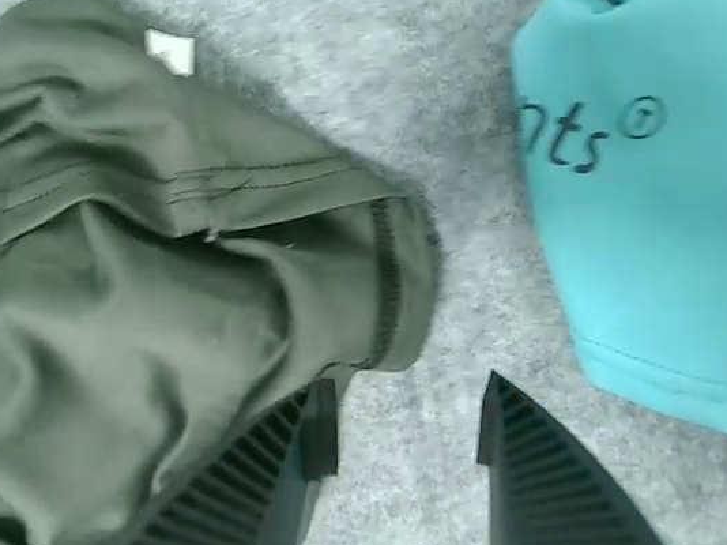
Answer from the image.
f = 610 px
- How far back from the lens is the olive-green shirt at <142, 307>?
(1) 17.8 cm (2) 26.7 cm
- 1
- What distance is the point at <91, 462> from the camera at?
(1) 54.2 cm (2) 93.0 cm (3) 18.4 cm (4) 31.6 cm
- 3
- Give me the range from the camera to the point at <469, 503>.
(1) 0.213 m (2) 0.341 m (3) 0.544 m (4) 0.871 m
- 1
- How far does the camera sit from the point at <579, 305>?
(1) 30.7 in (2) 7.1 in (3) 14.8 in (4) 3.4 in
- 2
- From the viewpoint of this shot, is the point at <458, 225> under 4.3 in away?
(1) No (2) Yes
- 1
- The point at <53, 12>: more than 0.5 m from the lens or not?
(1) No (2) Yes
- 1
